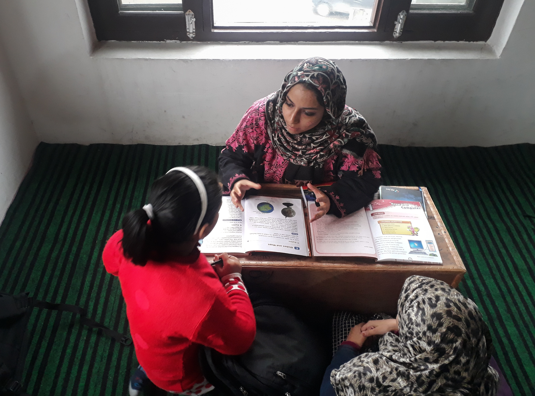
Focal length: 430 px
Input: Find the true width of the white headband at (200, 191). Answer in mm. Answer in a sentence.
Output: The width across the white headband at (200, 191) works out to 144 millimeters.
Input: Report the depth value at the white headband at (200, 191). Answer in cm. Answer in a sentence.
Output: Measured from the camera, the white headband at (200, 191) is 94.5 centimeters away.
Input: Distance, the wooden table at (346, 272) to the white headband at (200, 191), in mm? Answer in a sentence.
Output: A straight line from the wooden table at (346, 272) to the white headband at (200, 191) would be 580 millimeters long.
